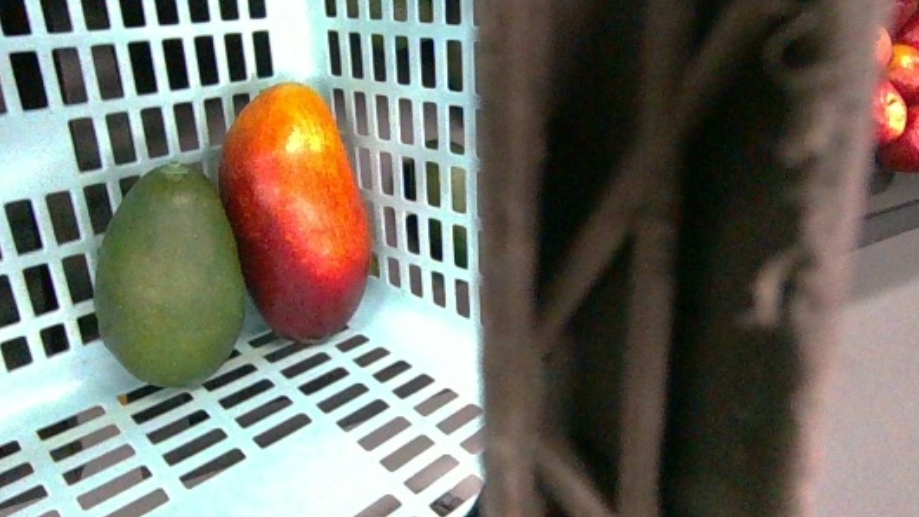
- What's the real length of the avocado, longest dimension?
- 8.6cm
